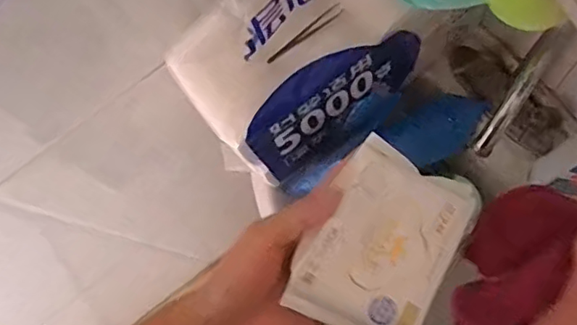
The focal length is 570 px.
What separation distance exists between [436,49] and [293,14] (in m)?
0.271

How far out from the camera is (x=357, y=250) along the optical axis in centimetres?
35.9

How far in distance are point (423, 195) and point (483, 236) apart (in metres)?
0.061

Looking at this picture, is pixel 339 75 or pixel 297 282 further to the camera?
pixel 339 75

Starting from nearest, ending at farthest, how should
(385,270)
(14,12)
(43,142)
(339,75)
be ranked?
(385,270) → (14,12) → (339,75) → (43,142)

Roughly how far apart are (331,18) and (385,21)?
5.4 cm

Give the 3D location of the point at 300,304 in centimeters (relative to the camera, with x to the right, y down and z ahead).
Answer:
(0.9, 9.2, 37.0)

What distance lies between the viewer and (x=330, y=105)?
24.15 inches

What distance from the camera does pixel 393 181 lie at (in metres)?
0.362

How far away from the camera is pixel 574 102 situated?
0.680 metres

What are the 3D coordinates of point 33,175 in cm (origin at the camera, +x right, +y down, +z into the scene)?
(-27.8, 1.5, 67.3)

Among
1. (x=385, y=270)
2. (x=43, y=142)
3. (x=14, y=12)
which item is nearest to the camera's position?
(x=385, y=270)

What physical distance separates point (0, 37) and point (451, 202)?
37.1 cm

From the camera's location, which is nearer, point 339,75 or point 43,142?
point 339,75

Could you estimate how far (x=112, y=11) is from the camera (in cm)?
54.0

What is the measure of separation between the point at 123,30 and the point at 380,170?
12.76 inches

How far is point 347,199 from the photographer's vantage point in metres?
0.363

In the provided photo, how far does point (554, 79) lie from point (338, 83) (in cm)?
30.7

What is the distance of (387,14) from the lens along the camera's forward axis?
557 mm

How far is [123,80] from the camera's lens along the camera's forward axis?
62.9 centimetres

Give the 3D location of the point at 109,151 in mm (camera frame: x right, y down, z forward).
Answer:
(-212, -14, 722)

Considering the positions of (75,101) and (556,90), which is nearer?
(75,101)

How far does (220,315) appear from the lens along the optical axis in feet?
1.245
